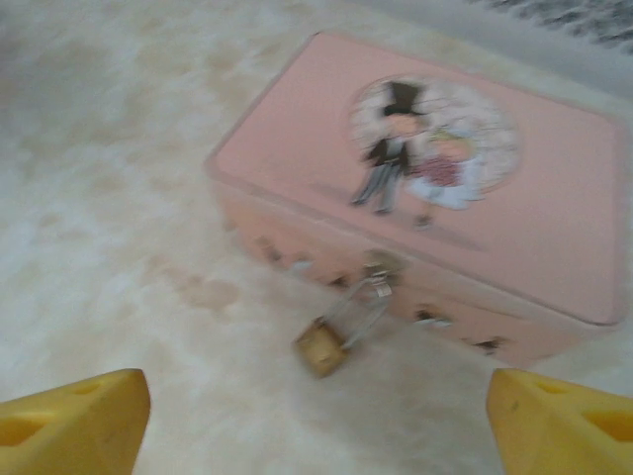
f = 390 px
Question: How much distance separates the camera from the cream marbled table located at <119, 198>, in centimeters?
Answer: 32.0 centimeters, roughly.

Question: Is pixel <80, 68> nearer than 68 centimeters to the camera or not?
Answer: Yep

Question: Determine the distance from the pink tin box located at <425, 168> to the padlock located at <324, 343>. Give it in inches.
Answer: Estimated: 4.9 inches.

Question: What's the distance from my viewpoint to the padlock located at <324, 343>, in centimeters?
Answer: 24.4 centimeters from the camera.

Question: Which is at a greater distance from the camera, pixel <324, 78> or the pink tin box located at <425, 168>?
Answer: Pixel <324, 78> is more distant.

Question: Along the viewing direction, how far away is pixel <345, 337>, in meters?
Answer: Looks like 0.268 meters.

